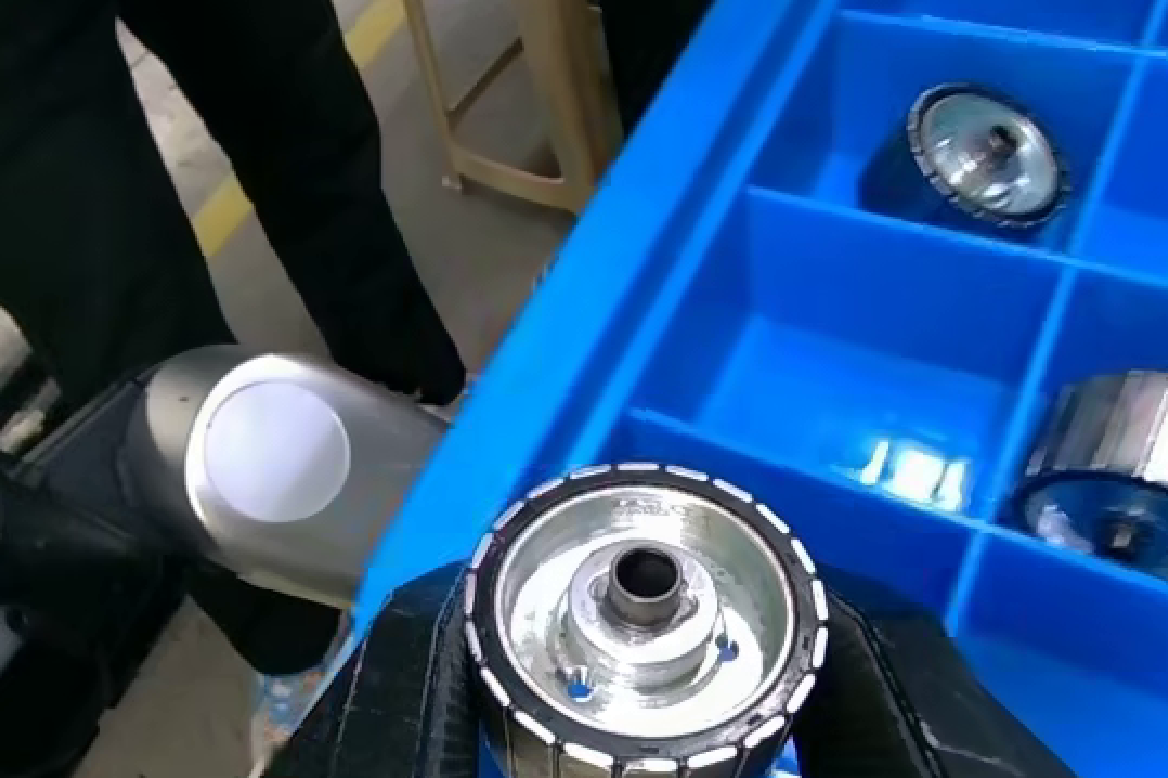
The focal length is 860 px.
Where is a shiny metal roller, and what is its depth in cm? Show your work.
Pixel: (971, 157)
Edges: (882, 146), (1065, 166)
Apparent span = √((1065 - 882)² + (166 - 146)²) = 184 px
Actual span ≈ 3.2 cm
Distance from the camera = focal length · actual span / apparent span = 860 · 3.2 / 184 = 15.0 cm
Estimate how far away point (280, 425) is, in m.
0.32
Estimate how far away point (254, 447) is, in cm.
31.3
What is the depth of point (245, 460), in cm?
31.1
